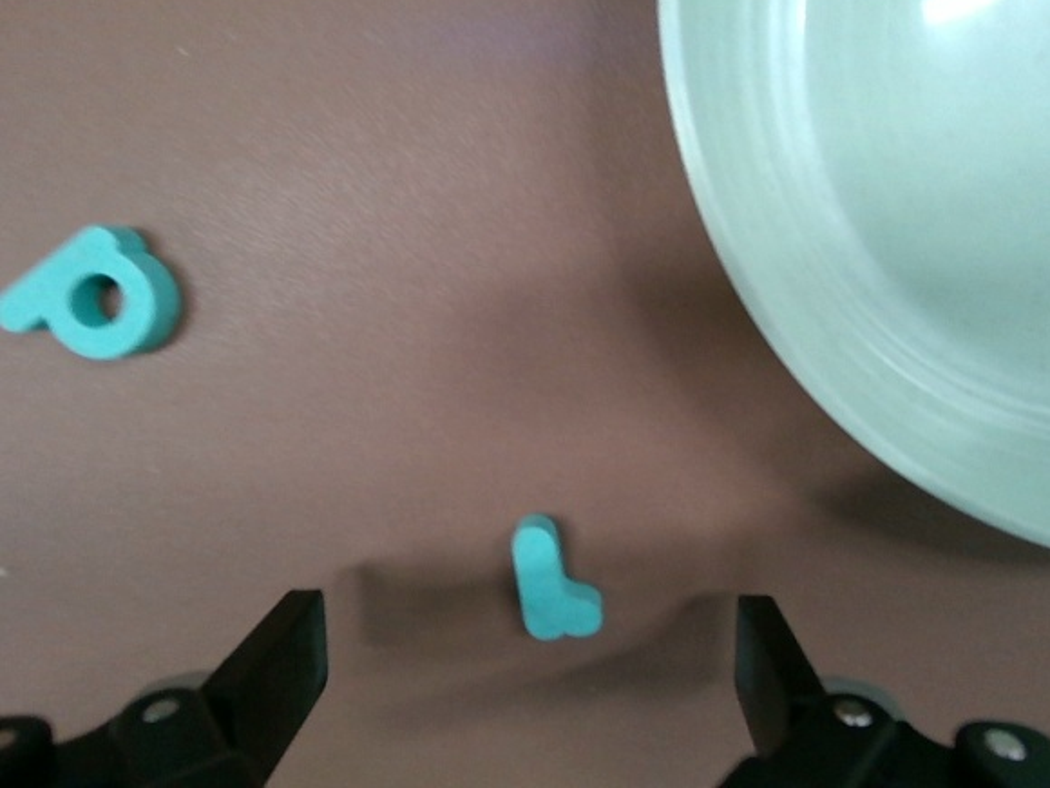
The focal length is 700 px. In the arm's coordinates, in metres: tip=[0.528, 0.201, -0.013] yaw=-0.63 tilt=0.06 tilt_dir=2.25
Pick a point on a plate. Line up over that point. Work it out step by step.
Plate: at (915, 104)
Going straight down, the gripper lands at: (537, 611)
Error right in the picture ≈ 0.077 m
Error up in the picture ≈ 0.110 m
Picture right, in the arm's axes = (cos(yaw), sin(yaw)) = (cos(-0.63), sin(-0.63)) = (0.808, -0.589)
Picture up, in the arm's axes = (-sin(yaw), cos(yaw)) = (0.589, 0.808)
Move = error right × picture right + error up × picture up = 0.077 × (0.808, -0.589) + 0.110 × (0.589, 0.808) = (0.127, 0.044) m
Target = tip + move = (0.528, 0.201) + (0.127, 0.044) = (0.655, 0.245) m
Length of the move = √(0.127² + 0.044²) = 0.134 m
Lined up already (within 0.02 m)? 0.134 ≥ 0.02, so no
